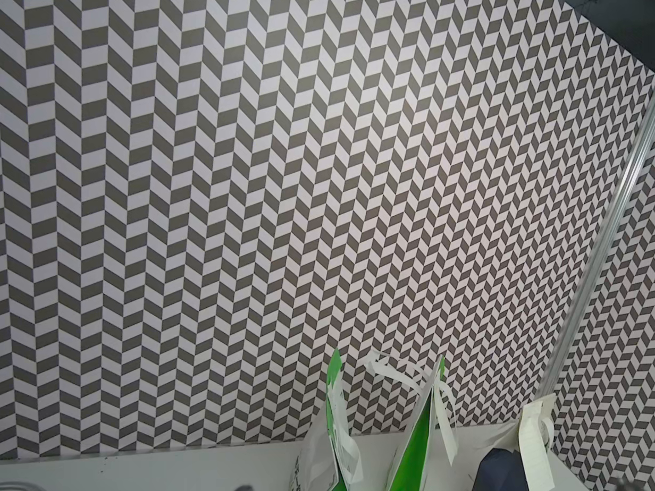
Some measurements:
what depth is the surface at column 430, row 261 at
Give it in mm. 710 mm.
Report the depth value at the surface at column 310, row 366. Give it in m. 0.719 m.
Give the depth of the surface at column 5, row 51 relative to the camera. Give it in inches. 22.1 in.
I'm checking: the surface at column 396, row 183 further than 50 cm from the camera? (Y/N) Y.
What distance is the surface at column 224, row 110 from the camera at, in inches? 23.4 in.
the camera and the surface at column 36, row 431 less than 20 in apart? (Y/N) N.
